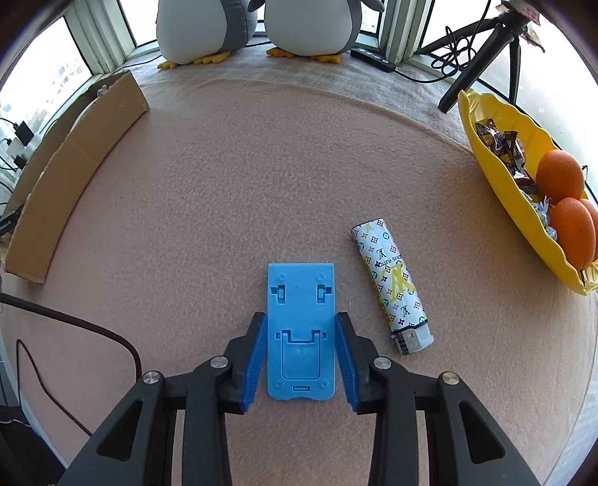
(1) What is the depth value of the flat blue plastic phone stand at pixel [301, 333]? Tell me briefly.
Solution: 11.6 cm, roughly.
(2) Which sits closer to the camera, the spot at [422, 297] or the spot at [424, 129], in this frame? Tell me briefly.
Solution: The spot at [422, 297] sits closer.
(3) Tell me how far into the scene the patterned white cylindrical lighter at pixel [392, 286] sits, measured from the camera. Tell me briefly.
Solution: The patterned white cylindrical lighter at pixel [392, 286] sits about 12.0 cm away.
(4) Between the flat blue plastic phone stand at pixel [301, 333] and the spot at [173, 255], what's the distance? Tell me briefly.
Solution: Roughly 9.8 cm.
